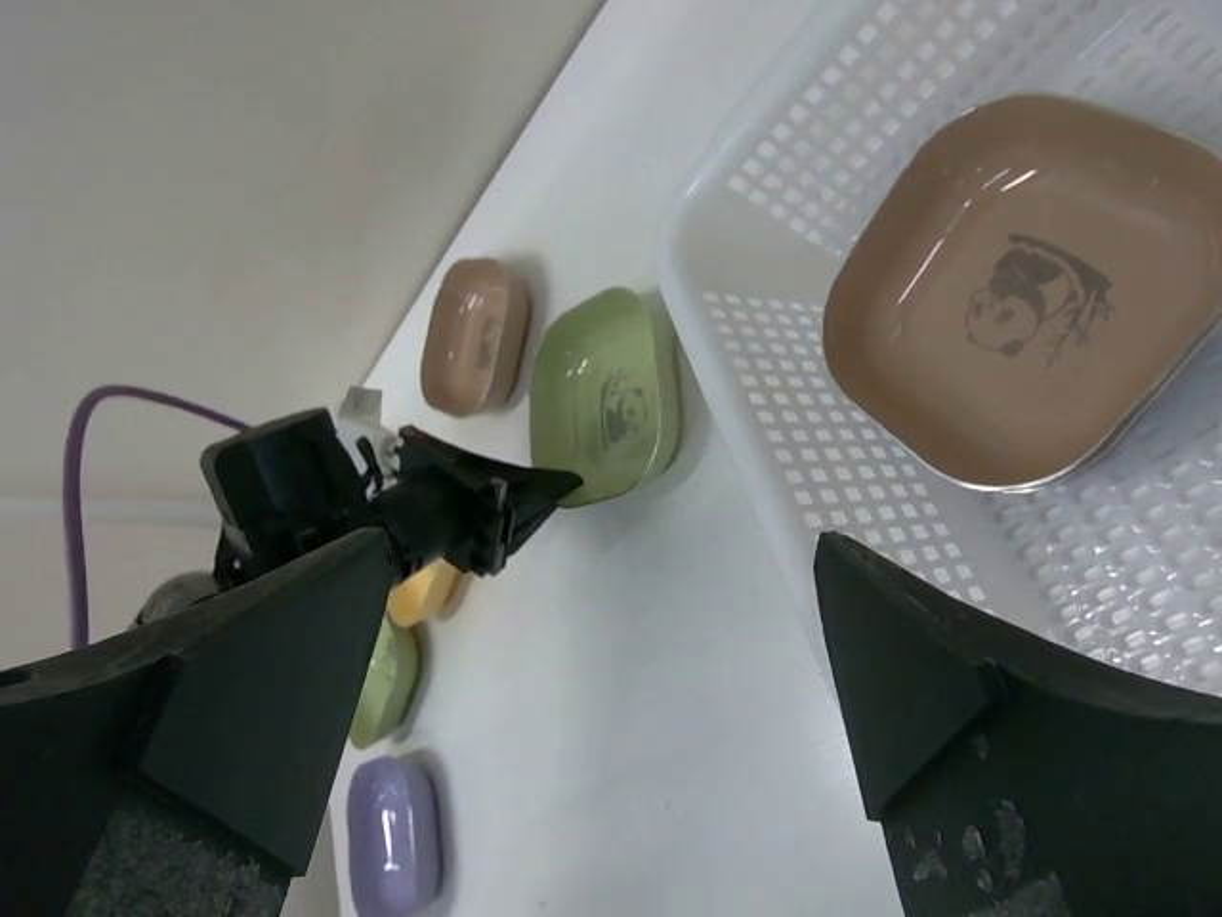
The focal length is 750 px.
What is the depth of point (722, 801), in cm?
43.3
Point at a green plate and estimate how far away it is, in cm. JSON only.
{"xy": [604, 383], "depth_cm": 56.1}
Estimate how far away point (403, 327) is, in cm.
86.4
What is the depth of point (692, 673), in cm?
46.1
